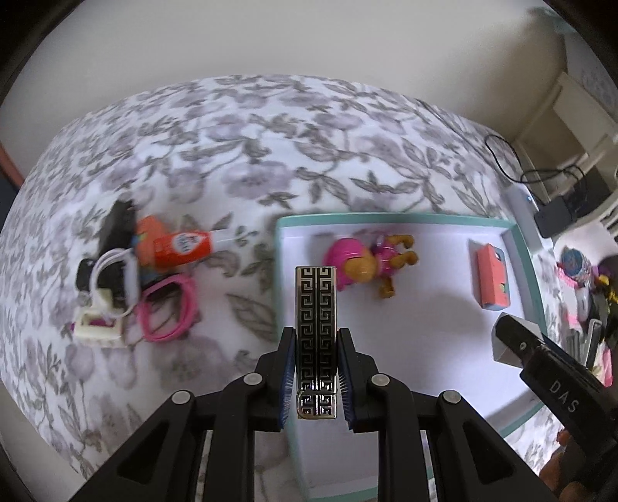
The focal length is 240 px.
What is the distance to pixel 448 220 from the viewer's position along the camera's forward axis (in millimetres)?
208

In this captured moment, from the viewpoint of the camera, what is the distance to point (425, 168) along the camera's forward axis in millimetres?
260

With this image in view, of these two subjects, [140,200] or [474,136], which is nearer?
[140,200]

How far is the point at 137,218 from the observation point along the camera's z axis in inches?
8.20

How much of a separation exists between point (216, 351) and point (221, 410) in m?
0.125

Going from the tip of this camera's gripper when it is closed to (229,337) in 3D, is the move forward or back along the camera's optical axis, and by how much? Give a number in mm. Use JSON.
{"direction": "forward", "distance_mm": 48}

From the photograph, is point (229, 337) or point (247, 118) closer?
point (229, 337)

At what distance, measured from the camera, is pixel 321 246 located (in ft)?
0.684

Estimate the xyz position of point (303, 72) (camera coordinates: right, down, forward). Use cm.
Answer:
(-1.9, -37.2, 32.7)

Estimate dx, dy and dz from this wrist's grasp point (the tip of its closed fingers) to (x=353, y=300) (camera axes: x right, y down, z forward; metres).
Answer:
(0.034, -0.011, 0.063)

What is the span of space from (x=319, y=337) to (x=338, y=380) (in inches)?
1.10

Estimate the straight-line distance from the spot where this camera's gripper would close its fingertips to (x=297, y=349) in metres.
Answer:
0.023

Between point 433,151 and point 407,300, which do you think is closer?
point 407,300

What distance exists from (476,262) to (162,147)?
420 mm

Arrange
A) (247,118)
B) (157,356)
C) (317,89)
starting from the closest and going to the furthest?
(157,356)
(247,118)
(317,89)

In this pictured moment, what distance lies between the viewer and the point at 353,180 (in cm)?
24.2

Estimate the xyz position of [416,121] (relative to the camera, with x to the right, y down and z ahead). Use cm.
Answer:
(16.8, -24.5, 30.4)

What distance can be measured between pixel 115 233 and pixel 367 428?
23.4cm

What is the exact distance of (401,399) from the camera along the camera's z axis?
6.5 centimetres

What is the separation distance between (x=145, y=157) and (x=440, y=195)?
0.391 metres

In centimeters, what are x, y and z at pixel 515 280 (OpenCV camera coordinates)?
(25.3, 1.2, 21.7)

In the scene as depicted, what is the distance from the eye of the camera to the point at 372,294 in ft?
0.645

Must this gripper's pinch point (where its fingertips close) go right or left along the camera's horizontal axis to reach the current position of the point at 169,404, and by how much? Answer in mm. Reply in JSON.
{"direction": "left", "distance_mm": 48}

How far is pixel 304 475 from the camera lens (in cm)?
14.0

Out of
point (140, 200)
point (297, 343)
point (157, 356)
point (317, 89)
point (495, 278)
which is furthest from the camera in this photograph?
point (317, 89)

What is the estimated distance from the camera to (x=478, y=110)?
1.115ft

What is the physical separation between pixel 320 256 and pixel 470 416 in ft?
0.556
